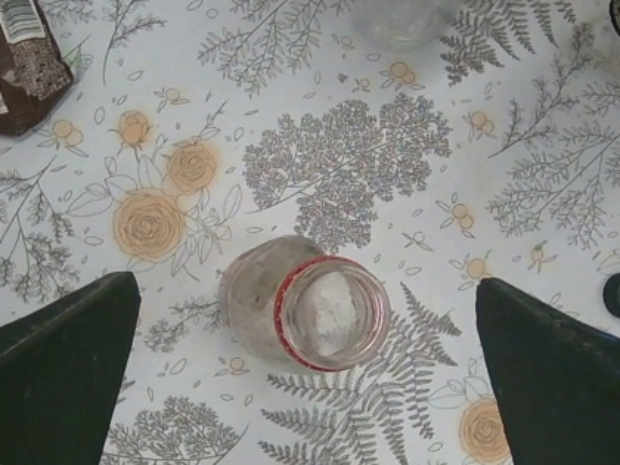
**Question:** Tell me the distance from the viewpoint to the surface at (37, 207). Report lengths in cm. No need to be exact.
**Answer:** 32 cm

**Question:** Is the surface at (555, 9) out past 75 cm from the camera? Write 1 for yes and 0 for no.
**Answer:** 0

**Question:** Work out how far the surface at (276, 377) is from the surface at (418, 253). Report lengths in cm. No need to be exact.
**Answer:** 11 cm

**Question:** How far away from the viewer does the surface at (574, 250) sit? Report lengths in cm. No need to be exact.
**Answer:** 37 cm

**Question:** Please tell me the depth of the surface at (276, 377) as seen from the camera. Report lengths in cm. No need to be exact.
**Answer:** 33 cm

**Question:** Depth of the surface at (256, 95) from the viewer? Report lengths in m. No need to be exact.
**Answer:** 0.34 m

